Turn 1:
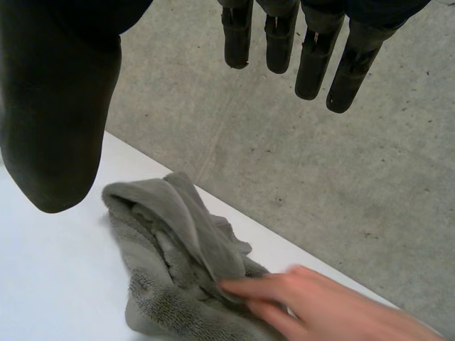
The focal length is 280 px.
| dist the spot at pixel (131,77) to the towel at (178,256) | 58.9 cm. |
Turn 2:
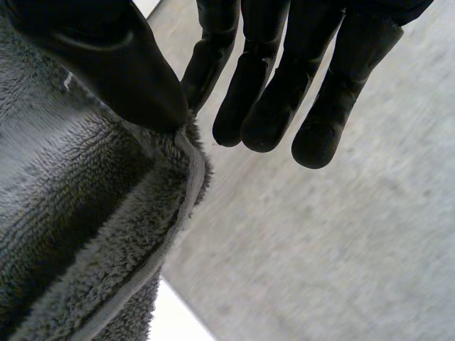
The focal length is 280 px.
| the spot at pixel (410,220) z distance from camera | 61.4 cm. |
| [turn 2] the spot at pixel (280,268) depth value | 68.3 cm. |
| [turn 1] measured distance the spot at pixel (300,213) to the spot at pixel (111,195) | 43.1 cm. |
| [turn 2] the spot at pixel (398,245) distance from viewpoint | 61.4 cm. |
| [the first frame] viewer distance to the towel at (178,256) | 35.3 cm. |
